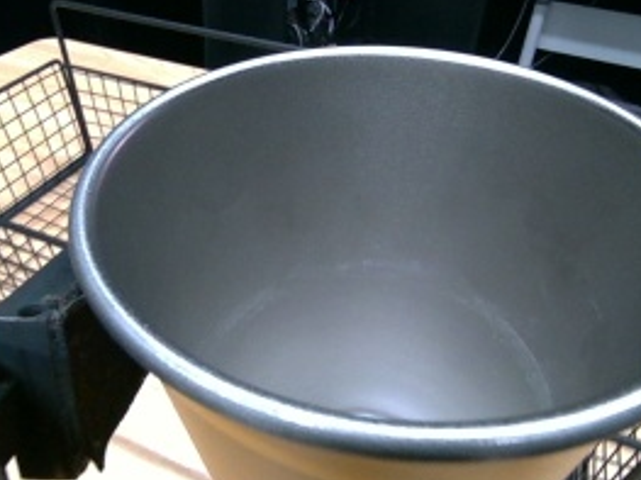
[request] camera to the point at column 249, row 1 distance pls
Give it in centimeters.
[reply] 147.1 cm
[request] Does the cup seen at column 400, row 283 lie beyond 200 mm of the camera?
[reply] no
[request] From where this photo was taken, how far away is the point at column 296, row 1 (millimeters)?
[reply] 1669 mm
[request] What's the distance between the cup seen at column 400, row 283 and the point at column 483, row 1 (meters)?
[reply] 1.488 m
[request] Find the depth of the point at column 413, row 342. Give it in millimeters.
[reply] 128 mm
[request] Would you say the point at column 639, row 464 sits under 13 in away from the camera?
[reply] yes
